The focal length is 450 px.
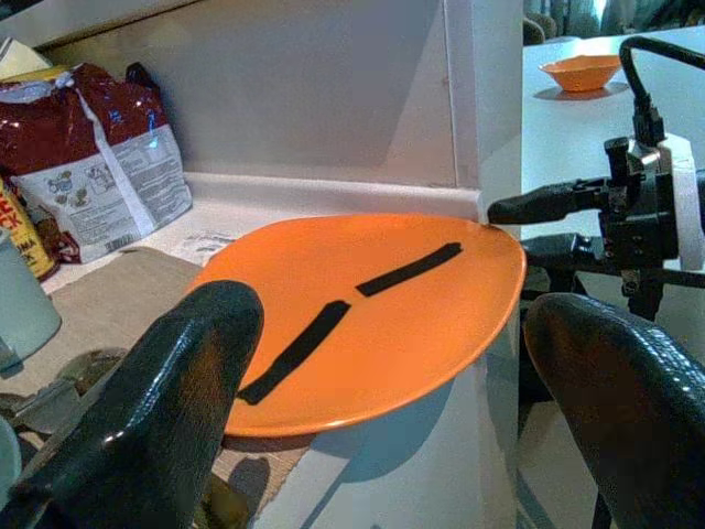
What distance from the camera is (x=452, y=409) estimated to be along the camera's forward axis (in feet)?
1.322

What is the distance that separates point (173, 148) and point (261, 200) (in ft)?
0.401

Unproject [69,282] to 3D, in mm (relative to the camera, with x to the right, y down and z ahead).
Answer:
(-273, 17, 421)

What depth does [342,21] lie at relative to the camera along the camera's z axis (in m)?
0.325

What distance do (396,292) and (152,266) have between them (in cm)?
24.4

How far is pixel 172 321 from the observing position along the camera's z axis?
75 mm

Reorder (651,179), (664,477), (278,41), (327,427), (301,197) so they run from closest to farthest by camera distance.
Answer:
1. (664,477)
2. (327,427)
3. (651,179)
4. (278,41)
5. (301,197)

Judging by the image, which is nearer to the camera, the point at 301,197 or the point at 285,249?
the point at 285,249

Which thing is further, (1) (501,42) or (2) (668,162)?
(1) (501,42)

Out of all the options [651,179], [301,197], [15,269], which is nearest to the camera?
[651,179]

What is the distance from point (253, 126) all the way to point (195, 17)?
0.107m

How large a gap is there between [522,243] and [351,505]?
0.226m

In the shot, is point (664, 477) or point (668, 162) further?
point (668, 162)

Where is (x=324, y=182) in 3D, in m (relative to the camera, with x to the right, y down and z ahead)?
(-0.030, -0.076, 0.413)

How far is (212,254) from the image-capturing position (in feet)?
1.318

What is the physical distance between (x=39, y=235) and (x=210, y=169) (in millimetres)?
186

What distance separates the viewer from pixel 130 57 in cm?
49.1

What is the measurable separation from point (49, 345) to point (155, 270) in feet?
0.331

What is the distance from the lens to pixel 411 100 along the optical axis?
1.071ft

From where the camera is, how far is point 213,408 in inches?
3.11

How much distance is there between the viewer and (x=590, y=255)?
303 mm

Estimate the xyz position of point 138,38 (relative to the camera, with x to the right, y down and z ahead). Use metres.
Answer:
(-0.230, -0.238, 0.465)

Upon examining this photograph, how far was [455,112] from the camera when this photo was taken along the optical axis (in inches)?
12.35
